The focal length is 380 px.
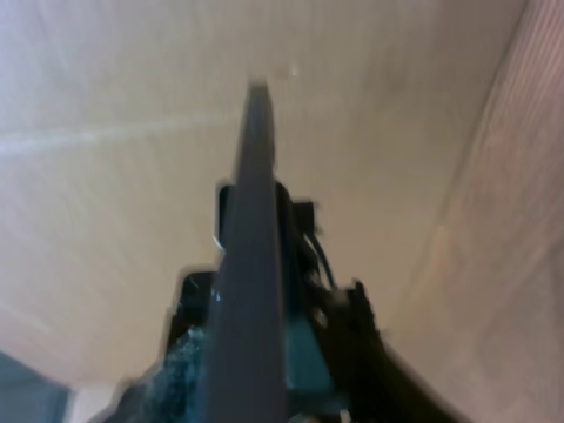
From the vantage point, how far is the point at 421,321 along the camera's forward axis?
28.74 inches

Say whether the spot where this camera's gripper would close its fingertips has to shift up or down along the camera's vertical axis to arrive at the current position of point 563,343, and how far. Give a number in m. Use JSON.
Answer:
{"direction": "down", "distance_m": 0.101}

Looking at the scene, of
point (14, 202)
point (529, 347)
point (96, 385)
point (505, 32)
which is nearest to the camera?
point (505, 32)

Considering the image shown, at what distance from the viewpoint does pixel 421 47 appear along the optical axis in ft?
1.205

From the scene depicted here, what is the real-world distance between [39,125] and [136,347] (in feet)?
1.786

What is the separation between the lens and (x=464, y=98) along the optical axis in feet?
1.383

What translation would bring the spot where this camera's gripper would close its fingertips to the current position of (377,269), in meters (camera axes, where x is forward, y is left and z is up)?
(0.582, -0.169, -0.069)

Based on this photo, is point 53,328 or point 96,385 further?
point 96,385

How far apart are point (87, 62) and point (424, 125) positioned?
1.171 feet

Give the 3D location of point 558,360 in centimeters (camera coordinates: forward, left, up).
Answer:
(39.1, -29.0, -15.6)

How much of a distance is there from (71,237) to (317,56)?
1.314ft

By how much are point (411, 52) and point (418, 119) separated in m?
0.087

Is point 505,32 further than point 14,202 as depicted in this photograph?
No

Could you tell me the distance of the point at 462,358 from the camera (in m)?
0.599

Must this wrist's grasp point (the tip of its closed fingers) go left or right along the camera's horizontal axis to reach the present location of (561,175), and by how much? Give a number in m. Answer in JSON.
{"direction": "right", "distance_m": 0.256}

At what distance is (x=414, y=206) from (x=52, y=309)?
2.008 ft

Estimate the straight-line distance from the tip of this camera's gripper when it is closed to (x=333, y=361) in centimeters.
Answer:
5.9

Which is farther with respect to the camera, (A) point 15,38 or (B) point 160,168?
(B) point 160,168

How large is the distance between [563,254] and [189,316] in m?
0.357

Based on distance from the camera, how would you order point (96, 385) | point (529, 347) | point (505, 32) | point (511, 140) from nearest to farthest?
point (505, 32), point (511, 140), point (529, 347), point (96, 385)

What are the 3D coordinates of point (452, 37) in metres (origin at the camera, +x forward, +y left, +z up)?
(0.364, -0.166, 0.169)

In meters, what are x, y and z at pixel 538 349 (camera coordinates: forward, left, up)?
(0.418, -0.287, -0.154)

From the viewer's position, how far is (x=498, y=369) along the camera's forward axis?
1.654 ft

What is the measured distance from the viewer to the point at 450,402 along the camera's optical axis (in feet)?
2.199

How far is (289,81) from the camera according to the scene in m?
0.374

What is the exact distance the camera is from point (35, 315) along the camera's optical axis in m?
0.655

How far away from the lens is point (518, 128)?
1.262ft
